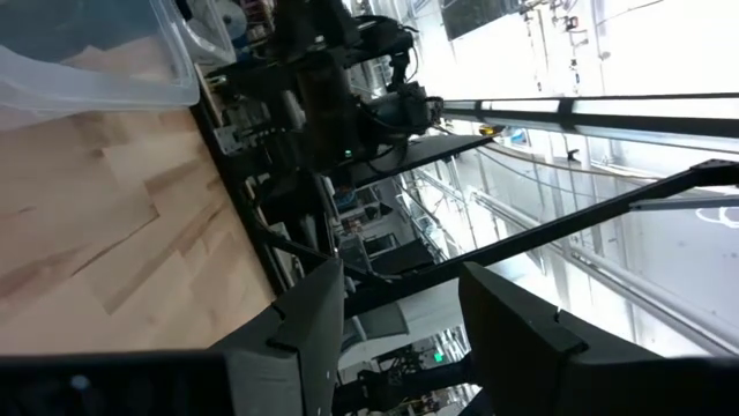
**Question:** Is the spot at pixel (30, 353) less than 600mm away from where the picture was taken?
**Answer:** Yes.

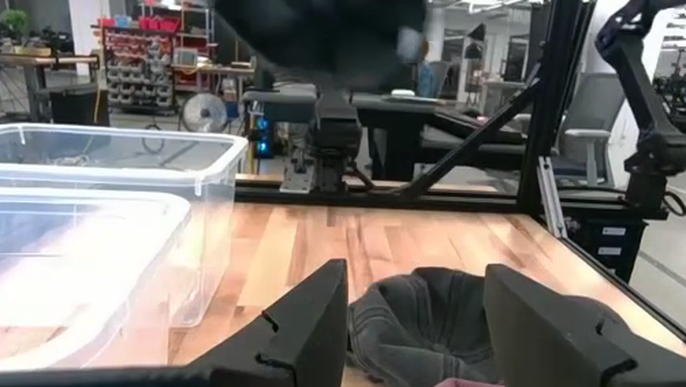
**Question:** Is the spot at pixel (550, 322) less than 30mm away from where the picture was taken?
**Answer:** No.

